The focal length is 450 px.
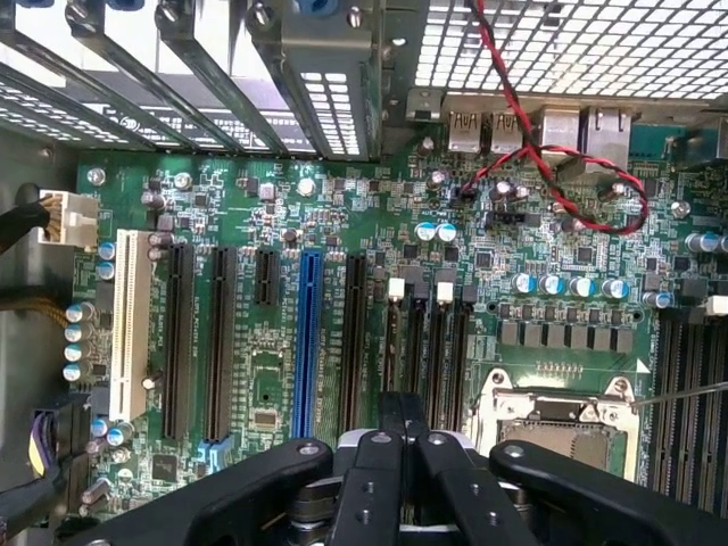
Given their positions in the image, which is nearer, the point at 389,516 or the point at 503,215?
the point at 389,516

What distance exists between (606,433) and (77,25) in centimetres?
24.0

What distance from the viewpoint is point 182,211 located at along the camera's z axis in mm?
210

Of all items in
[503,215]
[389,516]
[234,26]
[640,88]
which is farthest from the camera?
[503,215]

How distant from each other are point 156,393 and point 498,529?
0.18 metres

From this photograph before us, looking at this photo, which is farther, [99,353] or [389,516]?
[99,353]

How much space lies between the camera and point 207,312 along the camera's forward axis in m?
0.21

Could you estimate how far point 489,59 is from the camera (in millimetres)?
143

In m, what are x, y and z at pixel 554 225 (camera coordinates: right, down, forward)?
(0.087, -0.024, 0.204)

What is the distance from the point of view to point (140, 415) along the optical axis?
21.3 centimetres

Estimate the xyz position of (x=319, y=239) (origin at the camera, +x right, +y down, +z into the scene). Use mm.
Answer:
(-20, -18, 209)

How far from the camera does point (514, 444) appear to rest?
0.355 ft

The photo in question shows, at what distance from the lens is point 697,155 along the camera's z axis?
18.6 centimetres

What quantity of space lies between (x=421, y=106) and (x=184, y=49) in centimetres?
10.0

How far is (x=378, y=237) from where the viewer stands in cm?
20.7

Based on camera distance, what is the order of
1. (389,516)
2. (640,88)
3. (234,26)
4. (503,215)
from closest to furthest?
(389,516)
(234,26)
(640,88)
(503,215)

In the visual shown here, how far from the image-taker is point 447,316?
20.4cm

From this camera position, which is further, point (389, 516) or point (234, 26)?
point (234, 26)

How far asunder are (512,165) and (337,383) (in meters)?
0.13

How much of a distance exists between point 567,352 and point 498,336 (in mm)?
33

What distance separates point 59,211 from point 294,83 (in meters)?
0.13

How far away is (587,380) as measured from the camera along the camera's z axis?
8.07 inches

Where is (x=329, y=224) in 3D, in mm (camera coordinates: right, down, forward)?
(-16, -25, 208)
